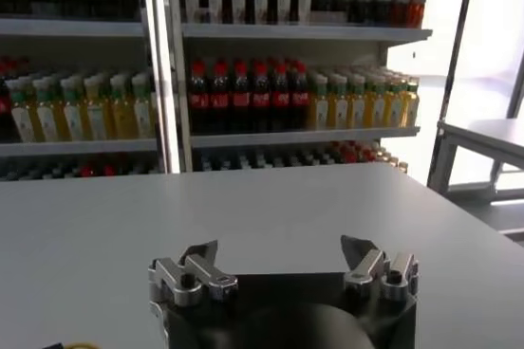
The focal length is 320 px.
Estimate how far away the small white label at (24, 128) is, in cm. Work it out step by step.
True size ≈ 11.0 cm
Edges: (17, 107), (30, 142)
Size in the image = √((30 − 17)² + (142 − 107)²) = 37 px
Distance = focal length × true size / size in the image = 320 × 11.0 / 37 = 95.1 cm
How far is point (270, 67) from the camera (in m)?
1.13
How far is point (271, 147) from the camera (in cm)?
139.6
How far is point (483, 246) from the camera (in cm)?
38.1
